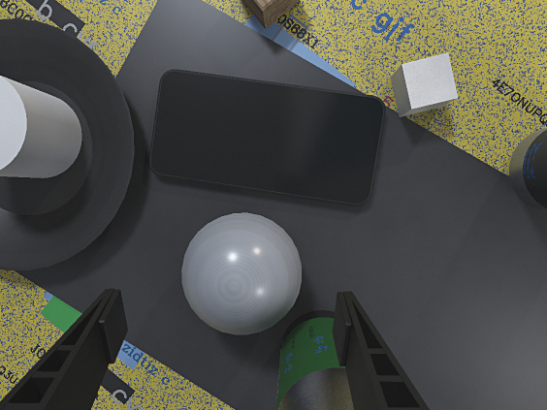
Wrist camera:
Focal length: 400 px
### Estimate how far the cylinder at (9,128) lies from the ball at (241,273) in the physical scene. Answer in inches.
They're about 5.8 inches apart.

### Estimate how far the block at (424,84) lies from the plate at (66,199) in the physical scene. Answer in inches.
They're about 9.5 inches apart.

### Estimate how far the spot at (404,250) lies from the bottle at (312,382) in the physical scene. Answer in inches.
They're about 4.8 inches apart.

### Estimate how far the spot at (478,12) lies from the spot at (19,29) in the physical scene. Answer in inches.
They're about 11.6 inches apart.

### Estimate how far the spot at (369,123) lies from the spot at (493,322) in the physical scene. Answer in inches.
They're about 6.0 inches apart.

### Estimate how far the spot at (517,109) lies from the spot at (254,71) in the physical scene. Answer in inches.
They're about 6.7 inches apart.

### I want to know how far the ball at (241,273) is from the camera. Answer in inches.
Maybe 7.8 inches.

